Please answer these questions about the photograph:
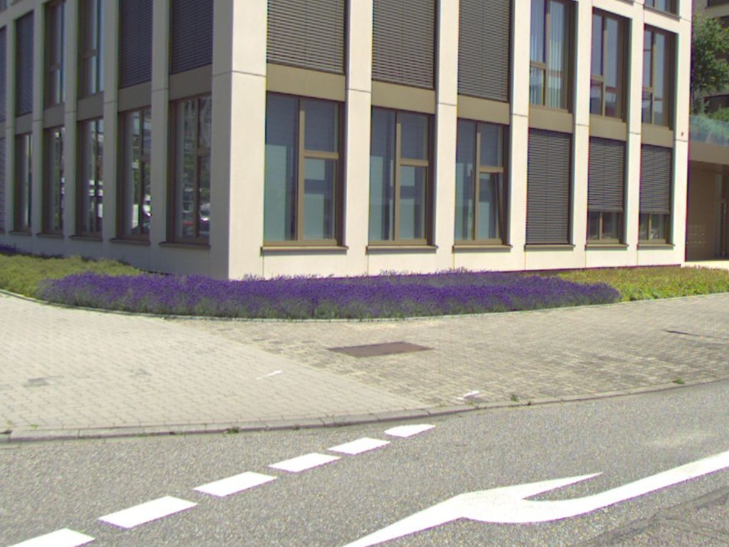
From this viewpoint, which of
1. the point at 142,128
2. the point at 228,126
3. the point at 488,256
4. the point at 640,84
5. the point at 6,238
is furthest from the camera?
the point at 6,238

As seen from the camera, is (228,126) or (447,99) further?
(447,99)

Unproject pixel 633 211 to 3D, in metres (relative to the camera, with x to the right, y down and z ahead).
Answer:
(8.00, -1.79, 24.15)

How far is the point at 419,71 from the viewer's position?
1850 centimetres

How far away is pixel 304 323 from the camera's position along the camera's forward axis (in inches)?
465

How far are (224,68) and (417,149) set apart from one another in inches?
229

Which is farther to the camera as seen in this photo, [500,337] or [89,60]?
[89,60]

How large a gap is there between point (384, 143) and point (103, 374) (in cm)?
1131

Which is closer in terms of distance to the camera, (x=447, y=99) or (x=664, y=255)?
(x=447, y=99)

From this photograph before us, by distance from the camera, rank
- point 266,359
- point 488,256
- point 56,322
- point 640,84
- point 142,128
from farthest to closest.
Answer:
point 640,84
point 488,256
point 142,128
point 56,322
point 266,359

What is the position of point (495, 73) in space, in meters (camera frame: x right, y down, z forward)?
(3.27, -4.80, 20.14)

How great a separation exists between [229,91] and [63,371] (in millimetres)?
8160

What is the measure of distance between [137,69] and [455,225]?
27.1ft

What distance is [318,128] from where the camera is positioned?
56.5 ft

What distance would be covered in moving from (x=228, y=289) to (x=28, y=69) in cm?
1602

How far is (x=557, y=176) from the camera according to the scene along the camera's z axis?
72.3 feet

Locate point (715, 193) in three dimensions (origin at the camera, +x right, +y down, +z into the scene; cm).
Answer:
(1552, -345, 3580)

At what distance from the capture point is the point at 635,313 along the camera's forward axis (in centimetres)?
1476

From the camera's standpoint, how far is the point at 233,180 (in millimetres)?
15303

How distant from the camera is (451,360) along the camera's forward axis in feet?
31.3

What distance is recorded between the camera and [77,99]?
2148cm

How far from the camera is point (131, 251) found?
18744 mm

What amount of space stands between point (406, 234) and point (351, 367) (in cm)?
1030
